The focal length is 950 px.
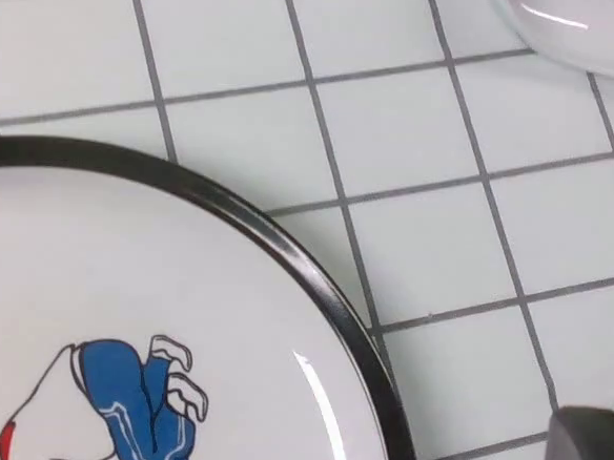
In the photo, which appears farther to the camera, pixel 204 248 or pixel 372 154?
pixel 372 154

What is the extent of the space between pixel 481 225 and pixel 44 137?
14.0 centimetres

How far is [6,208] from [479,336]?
0.146 meters

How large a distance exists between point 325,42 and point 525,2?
0.072m

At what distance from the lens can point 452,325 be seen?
29.3cm

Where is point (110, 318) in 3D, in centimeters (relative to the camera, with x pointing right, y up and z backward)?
(-5.4, -2.4, -25.7)

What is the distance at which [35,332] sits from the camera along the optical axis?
0.822 ft

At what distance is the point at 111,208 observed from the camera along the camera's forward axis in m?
0.258

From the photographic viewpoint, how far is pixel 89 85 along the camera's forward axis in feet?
0.929

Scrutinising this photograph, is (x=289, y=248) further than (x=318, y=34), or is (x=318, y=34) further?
(x=318, y=34)

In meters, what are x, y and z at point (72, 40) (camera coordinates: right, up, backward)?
(-0.071, 0.058, -0.286)

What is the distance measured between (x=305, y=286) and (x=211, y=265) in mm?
27

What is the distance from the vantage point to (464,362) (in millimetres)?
290

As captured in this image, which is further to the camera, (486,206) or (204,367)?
(486,206)

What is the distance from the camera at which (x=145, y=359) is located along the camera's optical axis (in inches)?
10.12

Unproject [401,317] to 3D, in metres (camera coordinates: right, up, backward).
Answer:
(0.028, -0.027, -0.289)

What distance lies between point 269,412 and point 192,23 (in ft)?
0.410

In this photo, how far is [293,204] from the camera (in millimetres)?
290

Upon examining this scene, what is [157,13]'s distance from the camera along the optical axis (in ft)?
0.975

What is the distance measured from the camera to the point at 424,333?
11.40 inches

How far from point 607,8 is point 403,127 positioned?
89 millimetres
